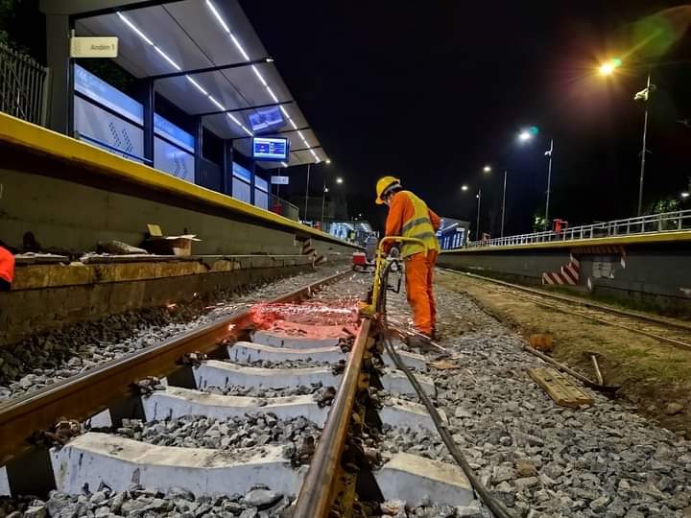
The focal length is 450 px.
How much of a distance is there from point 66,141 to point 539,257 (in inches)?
773

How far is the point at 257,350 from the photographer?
3787 millimetres

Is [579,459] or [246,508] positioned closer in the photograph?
[246,508]

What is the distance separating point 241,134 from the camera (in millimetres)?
23328

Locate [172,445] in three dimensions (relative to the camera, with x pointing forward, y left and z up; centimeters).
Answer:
(214, 82, -89)

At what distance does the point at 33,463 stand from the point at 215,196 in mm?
7391

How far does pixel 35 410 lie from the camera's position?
210 cm

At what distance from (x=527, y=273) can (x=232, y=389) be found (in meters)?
21.4

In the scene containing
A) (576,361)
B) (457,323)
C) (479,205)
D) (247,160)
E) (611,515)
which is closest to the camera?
(611,515)

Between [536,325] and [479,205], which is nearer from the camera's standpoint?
[536,325]

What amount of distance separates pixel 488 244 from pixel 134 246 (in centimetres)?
4097

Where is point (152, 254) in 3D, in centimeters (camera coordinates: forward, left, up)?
(620, 266, 6)

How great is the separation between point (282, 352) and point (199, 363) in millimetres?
815

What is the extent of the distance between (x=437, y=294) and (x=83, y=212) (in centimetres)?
936

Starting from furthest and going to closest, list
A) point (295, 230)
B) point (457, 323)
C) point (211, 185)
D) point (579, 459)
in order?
point (211, 185) → point (295, 230) → point (457, 323) → point (579, 459)

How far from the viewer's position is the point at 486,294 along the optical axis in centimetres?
1325

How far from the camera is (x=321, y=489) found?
1525mm

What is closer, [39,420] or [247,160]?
[39,420]

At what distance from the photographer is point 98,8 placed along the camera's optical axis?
389 inches

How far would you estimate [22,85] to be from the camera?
27.2 feet

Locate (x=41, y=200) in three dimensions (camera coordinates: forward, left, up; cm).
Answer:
(468, 315, 61)

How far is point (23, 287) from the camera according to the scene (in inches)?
147

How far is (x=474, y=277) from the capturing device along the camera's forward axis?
24.0m
